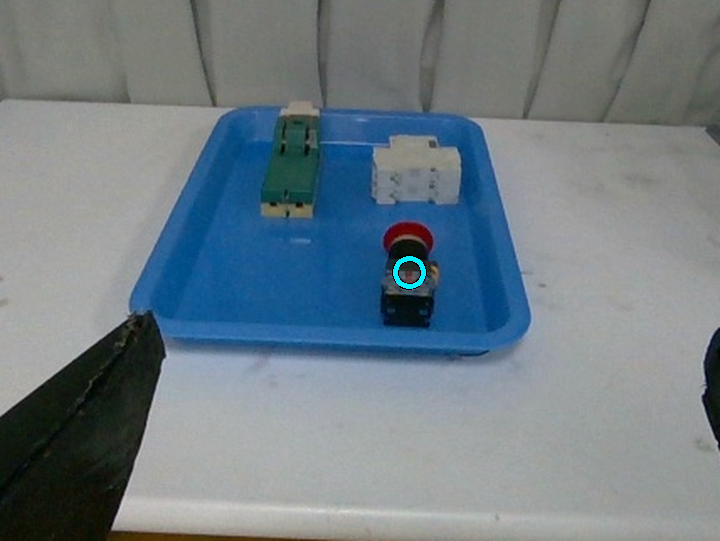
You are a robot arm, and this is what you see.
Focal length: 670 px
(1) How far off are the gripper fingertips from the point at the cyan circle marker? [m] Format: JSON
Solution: {"result_m": 0.363}
